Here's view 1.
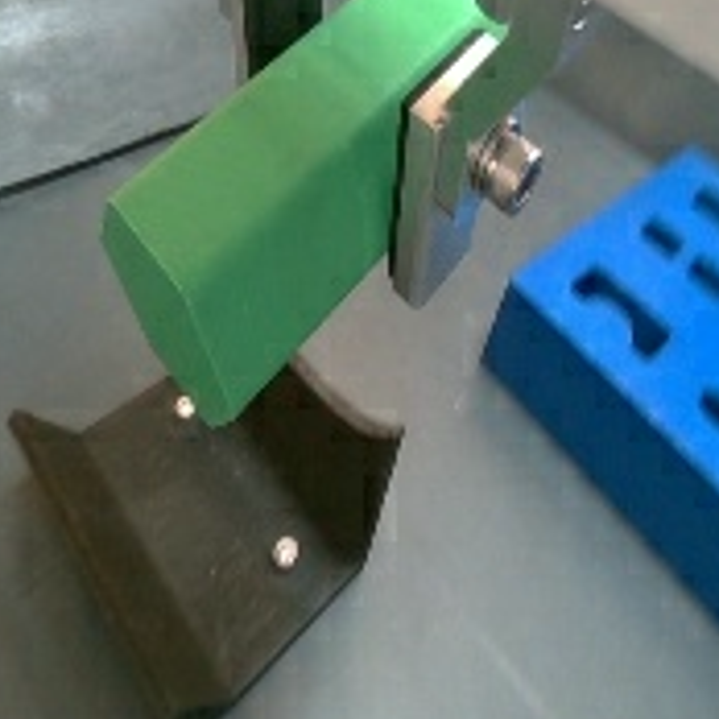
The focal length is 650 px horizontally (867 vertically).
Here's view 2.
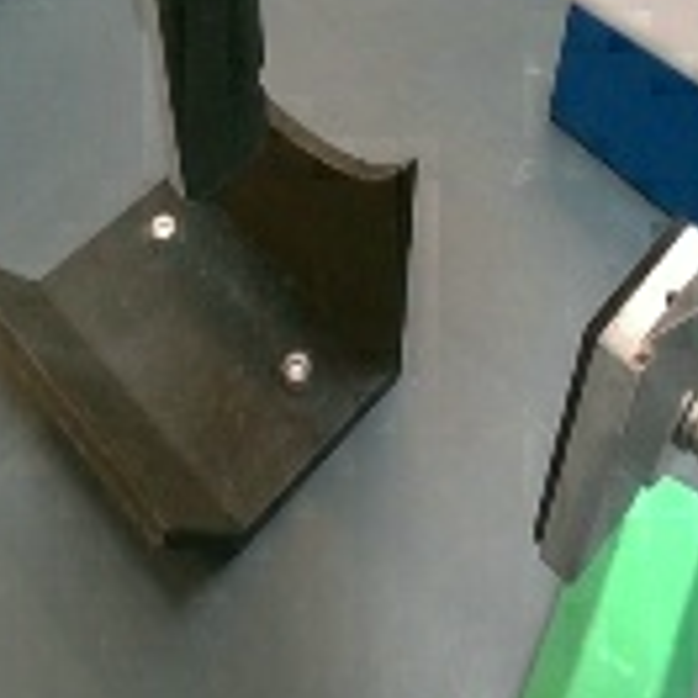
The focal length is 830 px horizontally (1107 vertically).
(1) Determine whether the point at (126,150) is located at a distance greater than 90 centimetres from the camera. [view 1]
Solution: No.
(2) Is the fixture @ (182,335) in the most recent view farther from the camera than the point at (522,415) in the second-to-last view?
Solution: No.
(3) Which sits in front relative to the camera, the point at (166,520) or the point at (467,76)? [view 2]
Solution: The point at (166,520).
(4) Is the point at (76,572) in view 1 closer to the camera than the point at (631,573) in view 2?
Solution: No.
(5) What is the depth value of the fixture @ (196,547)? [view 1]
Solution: 27.8 centimetres.
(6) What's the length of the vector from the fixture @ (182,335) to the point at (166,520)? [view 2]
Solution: 8.4 centimetres.
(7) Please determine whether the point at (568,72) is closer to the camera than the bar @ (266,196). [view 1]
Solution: No.
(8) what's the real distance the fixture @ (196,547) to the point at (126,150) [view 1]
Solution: 24.1 centimetres.
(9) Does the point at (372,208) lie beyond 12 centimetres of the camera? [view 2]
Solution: Yes.
